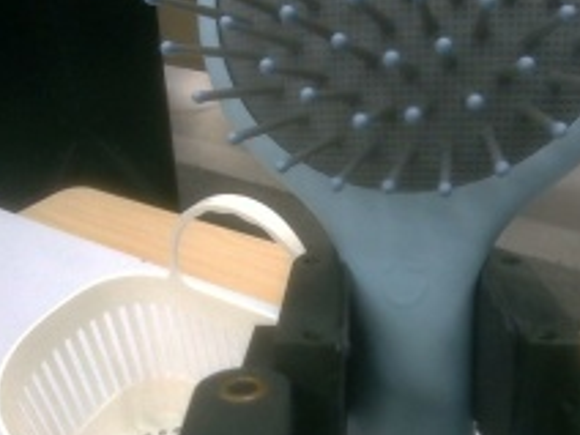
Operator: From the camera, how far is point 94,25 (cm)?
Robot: about 140.1 centimetres
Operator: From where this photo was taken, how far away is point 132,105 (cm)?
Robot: about 154.3 centimetres
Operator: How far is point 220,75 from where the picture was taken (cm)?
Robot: about 9.2 centimetres
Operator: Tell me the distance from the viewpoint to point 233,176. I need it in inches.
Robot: about 87.4 inches
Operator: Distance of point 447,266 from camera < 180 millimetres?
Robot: yes
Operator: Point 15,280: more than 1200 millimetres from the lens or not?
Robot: no
